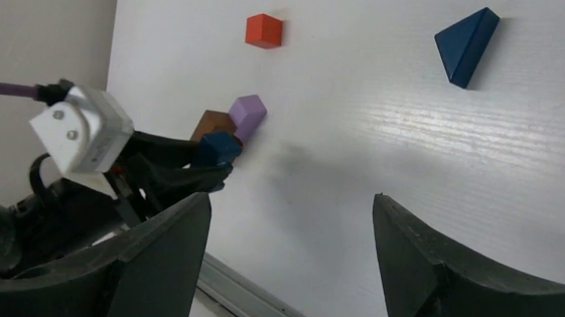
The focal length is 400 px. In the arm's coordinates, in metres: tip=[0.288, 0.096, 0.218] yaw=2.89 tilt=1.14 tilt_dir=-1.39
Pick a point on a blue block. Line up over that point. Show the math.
Blue block: pixel (462, 41)
Going straight down, the gripper lands at: (480, 197)
Error right in the image ≈ 0.002 m
Error up in the image ≈ 0.111 m
Image right, in the arm's axes = (cos(yaw), sin(yaw)) = (cos(2.89), sin(2.89)) = (-0.969, 0.249)
Image up, in the arm's axes = (-sin(yaw), cos(yaw)) = (-0.249, -0.969)
Move = error right × image right + error up × image up = 0.002 × (-0.969, 0.249) + 0.111 × (-0.249, -0.969) = (-0.030, -0.107) m
New position = tip + move = (0.288, 0.096) + (-0.030, -0.107) = (0.258, -0.011) m
Distance to move = √((-0.030)² + (-0.107)²) = 0.111 m
Lined up already (within 0.02 m)? 0.111 ≥ 0.02, so no
